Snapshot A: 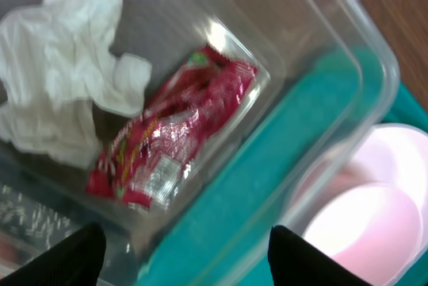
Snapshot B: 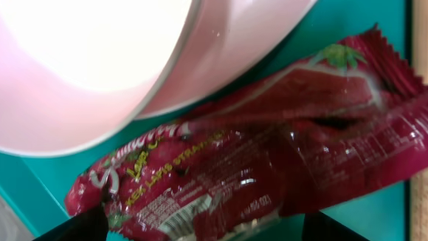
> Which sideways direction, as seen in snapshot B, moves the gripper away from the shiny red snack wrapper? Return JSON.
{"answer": "left"}
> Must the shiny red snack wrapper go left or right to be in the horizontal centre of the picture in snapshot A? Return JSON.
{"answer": "right"}
